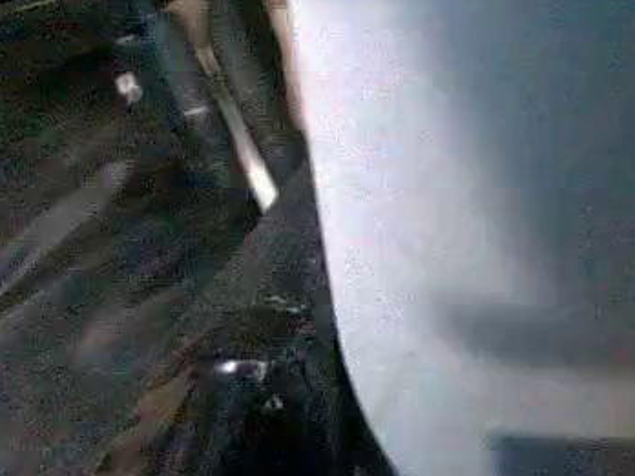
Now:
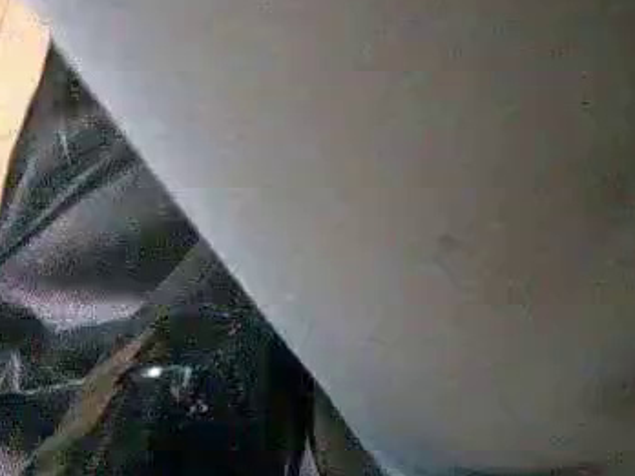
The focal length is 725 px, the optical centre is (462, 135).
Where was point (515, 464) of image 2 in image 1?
out of view
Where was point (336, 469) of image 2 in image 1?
on the gripper
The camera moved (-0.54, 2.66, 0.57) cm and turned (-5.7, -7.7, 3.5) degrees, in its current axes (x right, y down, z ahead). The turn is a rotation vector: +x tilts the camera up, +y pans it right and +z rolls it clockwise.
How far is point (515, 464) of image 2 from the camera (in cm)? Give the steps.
In image 1: out of view, so can't triangulate
Depth by eye ≈ 7.1 cm
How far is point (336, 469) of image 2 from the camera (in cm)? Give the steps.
In image 1: it moves with the camera, so can't triangulate
Depth by eye ≈ 8.0 cm
